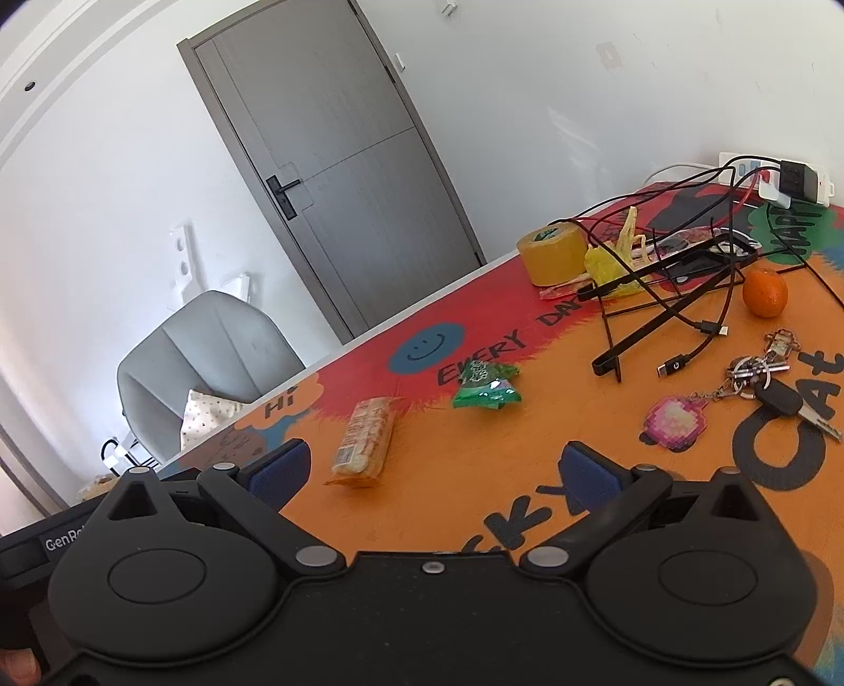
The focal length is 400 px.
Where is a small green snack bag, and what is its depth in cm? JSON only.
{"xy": [484, 387], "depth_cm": 28.7}
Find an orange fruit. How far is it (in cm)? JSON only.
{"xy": [765, 292], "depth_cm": 21.8}
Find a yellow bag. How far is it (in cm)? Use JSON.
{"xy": [606, 266], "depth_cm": 34.9}
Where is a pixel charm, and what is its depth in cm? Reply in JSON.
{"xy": [677, 423], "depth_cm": 20.8}
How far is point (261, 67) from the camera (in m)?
1.341
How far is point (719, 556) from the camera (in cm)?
4.6
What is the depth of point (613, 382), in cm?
26.7
